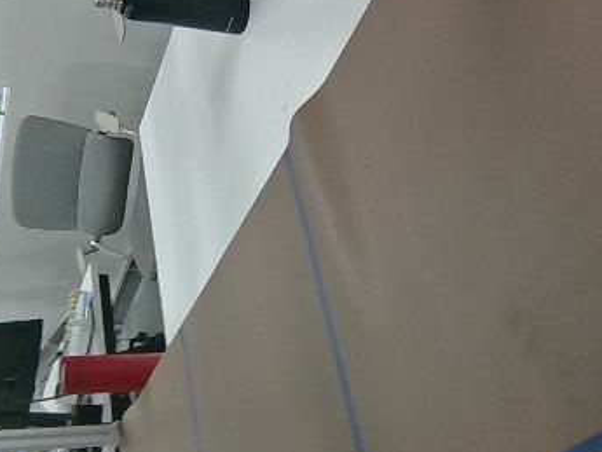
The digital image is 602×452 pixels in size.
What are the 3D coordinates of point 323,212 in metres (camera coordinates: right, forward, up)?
(0.021, 0.751, 0.013)

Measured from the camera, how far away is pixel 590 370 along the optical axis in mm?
453

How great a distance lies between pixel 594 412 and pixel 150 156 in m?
1.36

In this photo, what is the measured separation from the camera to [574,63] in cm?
47.4

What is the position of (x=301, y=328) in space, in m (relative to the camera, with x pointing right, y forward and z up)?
(0.000, 0.789, -0.101)

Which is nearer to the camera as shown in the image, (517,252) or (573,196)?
(573,196)

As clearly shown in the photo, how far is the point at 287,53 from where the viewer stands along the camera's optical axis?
110.4 cm

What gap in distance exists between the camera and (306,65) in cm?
104.6

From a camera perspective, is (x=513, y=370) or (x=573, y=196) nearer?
(x=573, y=196)

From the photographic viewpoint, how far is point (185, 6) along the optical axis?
1.19 m

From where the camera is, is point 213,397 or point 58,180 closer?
point 213,397

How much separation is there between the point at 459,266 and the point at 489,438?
0.385 ft

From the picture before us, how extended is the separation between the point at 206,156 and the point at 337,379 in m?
0.74

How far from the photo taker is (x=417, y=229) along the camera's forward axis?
61.1cm

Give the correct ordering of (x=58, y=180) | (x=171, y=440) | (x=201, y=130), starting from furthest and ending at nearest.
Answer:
(x=58, y=180) → (x=201, y=130) → (x=171, y=440)

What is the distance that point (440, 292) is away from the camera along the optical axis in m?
0.58

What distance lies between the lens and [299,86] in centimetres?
106.0

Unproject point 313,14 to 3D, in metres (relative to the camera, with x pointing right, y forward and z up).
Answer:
(0.015, 1.035, 0.268)

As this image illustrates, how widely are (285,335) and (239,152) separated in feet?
1.60

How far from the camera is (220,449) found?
976 millimetres

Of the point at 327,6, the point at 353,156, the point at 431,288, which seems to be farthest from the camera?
the point at 327,6

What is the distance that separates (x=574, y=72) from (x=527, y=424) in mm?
212

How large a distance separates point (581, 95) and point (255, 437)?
552mm
